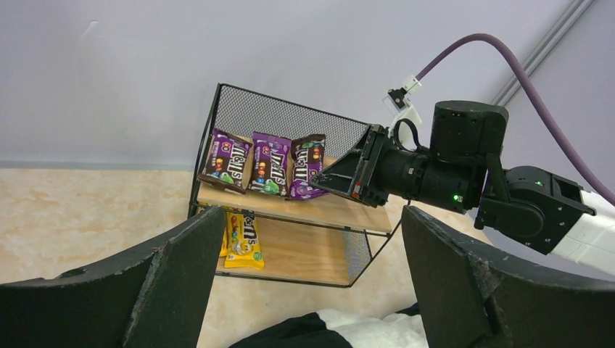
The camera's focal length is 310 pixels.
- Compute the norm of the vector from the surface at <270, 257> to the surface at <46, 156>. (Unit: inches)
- 17.4 in
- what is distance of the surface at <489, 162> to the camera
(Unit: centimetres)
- 29.9 cm
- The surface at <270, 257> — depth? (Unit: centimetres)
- 54.6 cm
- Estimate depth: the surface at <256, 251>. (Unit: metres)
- 0.523 m
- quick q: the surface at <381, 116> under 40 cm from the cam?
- No
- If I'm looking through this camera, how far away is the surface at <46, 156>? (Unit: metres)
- 0.558 m
